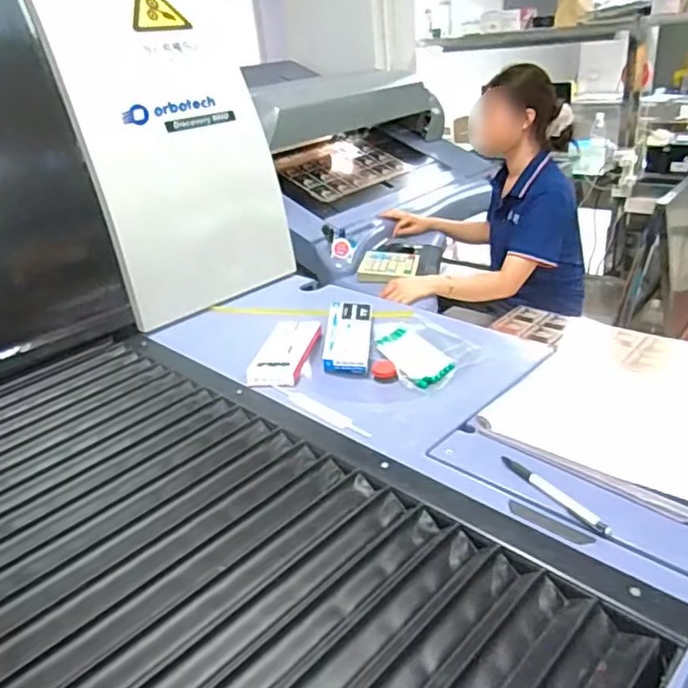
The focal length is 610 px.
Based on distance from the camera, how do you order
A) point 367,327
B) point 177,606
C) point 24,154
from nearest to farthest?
point 177,606 → point 367,327 → point 24,154

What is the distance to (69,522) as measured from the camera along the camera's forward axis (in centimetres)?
67.5

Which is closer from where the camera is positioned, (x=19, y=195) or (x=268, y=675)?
(x=268, y=675)

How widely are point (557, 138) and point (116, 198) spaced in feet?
3.826

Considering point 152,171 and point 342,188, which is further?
point 342,188

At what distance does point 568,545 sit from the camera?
558 mm

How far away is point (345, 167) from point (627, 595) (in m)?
1.995

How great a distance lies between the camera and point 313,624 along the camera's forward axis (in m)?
0.526

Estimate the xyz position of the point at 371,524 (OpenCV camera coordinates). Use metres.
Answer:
(0.029, 0.186, 0.628)

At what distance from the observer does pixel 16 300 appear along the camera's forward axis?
59.10 inches

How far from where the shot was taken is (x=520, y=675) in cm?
46.6

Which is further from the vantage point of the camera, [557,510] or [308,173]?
[308,173]

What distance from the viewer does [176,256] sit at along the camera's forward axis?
1.155 meters

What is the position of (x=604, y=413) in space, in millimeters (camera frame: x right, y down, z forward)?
(352, 93, 822)

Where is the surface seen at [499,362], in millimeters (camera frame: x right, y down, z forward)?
(223, 26, 870)

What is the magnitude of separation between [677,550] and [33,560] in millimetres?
623

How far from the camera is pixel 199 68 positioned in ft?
3.688

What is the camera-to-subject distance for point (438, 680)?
482 mm

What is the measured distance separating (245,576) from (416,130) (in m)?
2.200

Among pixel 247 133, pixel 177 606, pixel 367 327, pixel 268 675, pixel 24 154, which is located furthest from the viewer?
pixel 24 154

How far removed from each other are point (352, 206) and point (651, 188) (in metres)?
1.357

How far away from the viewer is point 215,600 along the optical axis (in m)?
0.564

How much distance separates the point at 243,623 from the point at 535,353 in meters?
0.549
